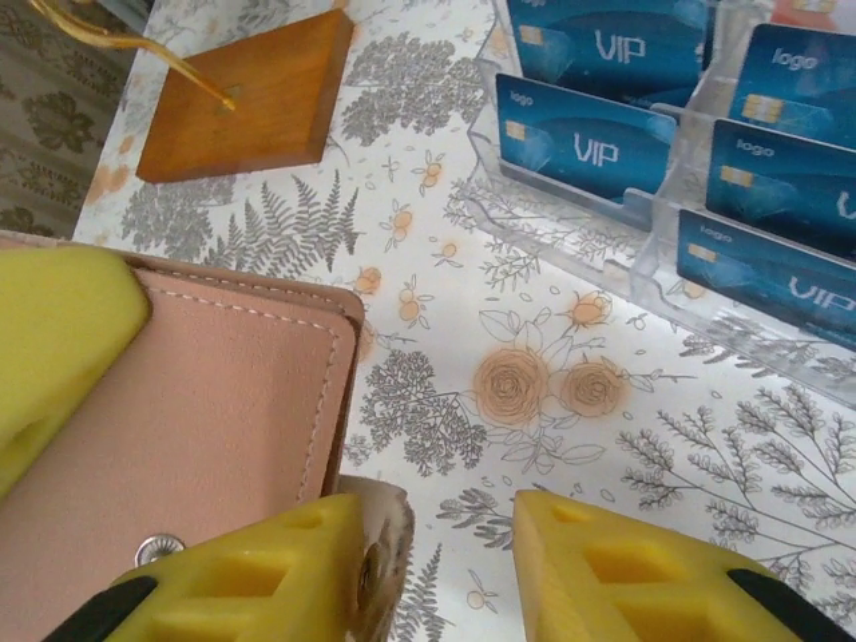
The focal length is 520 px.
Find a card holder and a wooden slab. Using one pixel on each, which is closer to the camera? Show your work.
Card holder: at (209, 431), depth ≈ 9.3 cm
Wooden slab: at (281, 74), depth ≈ 40.4 cm
Comparison: 9.3 < 40.4
Closer to the camera: card holder
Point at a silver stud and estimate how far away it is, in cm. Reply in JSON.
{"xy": [162, 545], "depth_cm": 8.9}
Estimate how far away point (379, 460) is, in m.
0.294
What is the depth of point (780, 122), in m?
0.174
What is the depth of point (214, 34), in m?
0.505
